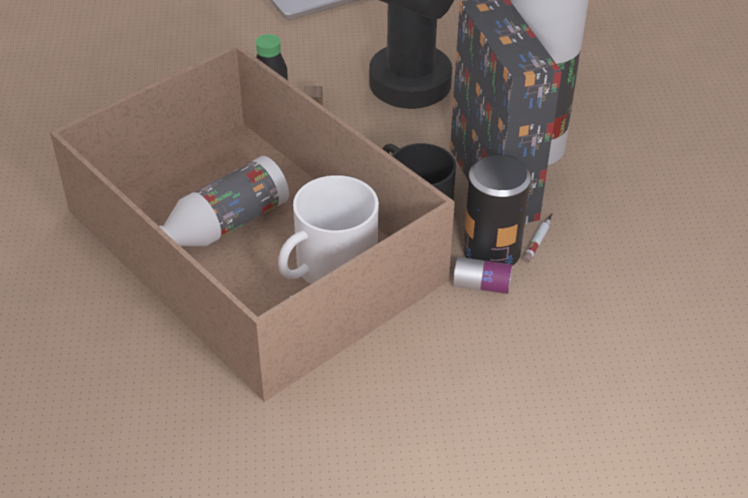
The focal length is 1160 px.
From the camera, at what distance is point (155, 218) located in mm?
1368

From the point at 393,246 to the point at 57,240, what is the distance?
41.9cm

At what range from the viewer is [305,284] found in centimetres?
129.2

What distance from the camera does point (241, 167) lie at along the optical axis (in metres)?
1.346

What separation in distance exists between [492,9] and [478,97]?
0.325 ft

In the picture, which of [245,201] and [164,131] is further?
[164,131]

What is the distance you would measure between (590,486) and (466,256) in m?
0.320

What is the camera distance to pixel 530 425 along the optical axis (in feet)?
3.803

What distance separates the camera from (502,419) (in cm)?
116.5

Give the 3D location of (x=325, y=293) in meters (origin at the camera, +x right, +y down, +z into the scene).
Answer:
(-0.048, 0.044, 1.146)

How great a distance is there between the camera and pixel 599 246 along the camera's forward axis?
1342 mm

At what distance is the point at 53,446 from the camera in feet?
3.733

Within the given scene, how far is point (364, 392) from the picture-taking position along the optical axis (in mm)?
1188

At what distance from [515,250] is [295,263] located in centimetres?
24.8

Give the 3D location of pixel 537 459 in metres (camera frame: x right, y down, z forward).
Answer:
(0.159, 0.205, 1.130)

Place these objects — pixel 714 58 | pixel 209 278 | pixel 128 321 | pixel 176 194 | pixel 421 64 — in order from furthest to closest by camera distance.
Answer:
pixel 714 58
pixel 421 64
pixel 176 194
pixel 128 321
pixel 209 278

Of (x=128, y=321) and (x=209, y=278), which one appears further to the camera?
(x=128, y=321)

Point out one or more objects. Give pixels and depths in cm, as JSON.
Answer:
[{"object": "mug", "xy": [330, 213], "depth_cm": 132.3}, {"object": "box", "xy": [503, 93], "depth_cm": 124.2}]
